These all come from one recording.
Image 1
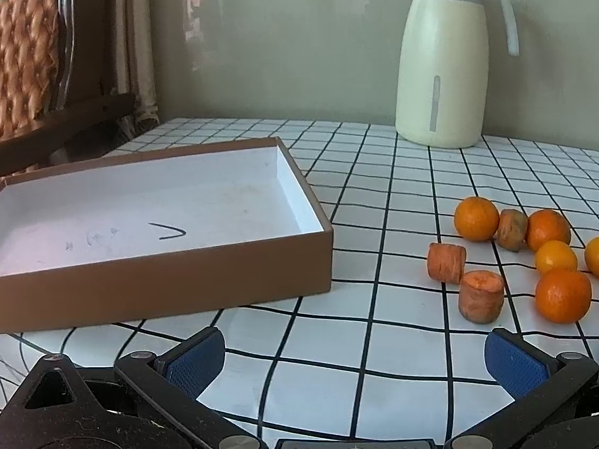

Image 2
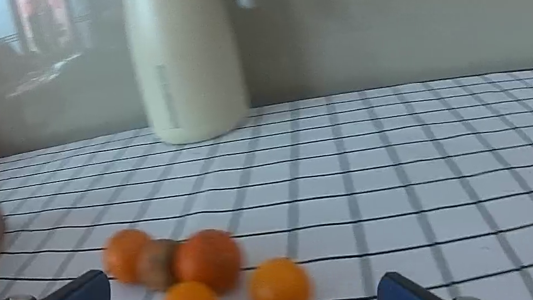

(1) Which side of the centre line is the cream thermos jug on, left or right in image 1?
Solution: right
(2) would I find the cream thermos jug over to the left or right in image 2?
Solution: left
